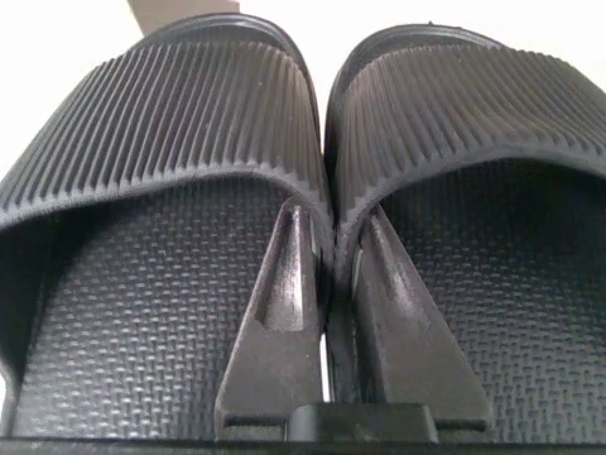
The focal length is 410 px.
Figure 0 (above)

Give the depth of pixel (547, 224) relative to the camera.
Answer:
15.2 centimetres
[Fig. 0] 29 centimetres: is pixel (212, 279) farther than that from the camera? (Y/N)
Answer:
N
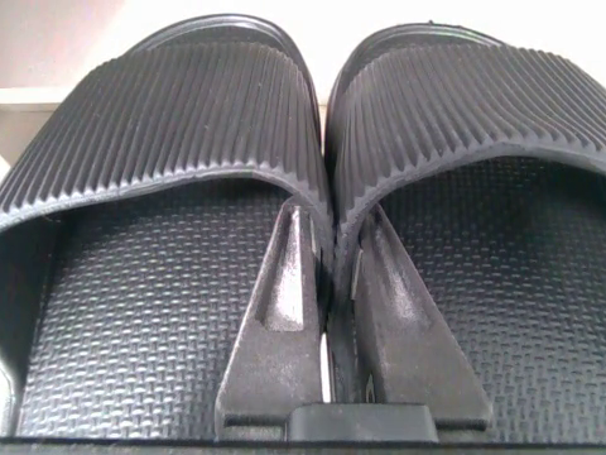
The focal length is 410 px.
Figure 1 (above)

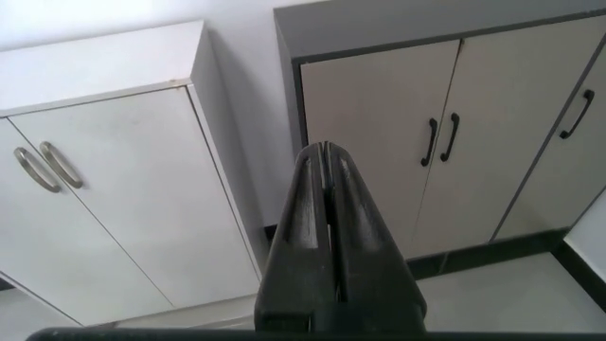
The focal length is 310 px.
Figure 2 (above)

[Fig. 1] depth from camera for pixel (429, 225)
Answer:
14.7 centimetres
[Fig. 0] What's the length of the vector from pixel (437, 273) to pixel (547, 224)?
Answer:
4.7 centimetres
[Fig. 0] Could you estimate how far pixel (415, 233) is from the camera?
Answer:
15.0 centimetres
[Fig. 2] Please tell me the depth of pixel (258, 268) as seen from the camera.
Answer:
93.6 centimetres
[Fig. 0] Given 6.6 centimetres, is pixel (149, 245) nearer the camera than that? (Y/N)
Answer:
N
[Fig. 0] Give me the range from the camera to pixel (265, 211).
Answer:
15.4 centimetres
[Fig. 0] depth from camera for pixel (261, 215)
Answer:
15.3 centimetres
